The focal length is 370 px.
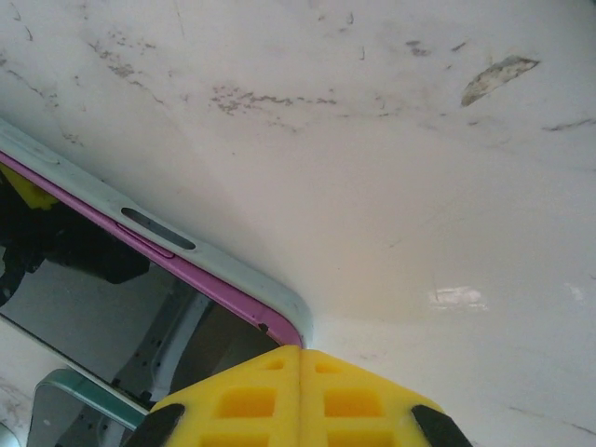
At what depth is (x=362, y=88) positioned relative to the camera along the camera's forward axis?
3.16 inches

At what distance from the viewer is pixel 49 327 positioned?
12.9 centimetres

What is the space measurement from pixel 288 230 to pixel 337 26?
1.95 inches

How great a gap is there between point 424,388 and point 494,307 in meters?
0.033

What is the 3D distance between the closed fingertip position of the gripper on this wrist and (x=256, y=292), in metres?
0.022

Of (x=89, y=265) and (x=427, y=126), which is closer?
(x=427, y=126)

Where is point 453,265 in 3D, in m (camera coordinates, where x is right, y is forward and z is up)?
(0.039, 0.090, -0.010)

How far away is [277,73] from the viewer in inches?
3.30

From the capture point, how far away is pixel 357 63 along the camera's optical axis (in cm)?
7.9

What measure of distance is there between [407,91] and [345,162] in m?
0.020

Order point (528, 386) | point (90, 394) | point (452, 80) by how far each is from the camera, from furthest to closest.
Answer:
point (90, 394) > point (528, 386) > point (452, 80)

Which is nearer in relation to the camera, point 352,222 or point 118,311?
point 352,222

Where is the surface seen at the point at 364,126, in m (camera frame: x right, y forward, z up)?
(0.015, 0.083, 0.023)

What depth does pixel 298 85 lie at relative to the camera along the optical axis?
8.4 centimetres

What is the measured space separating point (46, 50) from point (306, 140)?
0.246 ft

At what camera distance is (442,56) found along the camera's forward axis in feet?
0.243

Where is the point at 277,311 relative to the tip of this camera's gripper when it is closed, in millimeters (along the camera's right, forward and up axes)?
(-6, 6, 13)

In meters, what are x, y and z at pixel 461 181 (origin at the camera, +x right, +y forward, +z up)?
(0.037, 0.082, 0.010)

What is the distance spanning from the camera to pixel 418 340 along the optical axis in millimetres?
101

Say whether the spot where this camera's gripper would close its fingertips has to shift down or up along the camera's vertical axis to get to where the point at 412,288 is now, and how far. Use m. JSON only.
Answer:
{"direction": "up", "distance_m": 0.020}

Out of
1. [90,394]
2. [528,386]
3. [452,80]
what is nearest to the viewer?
[452,80]

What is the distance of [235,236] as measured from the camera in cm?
10.4

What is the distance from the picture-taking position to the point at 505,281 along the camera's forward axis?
0.088 m

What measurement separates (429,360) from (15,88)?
0.463ft

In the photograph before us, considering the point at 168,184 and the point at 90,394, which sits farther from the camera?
the point at 90,394

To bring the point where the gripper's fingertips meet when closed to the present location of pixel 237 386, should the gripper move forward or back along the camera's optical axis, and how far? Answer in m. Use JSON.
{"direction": "back", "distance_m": 0.023}

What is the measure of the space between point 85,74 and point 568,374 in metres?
0.149
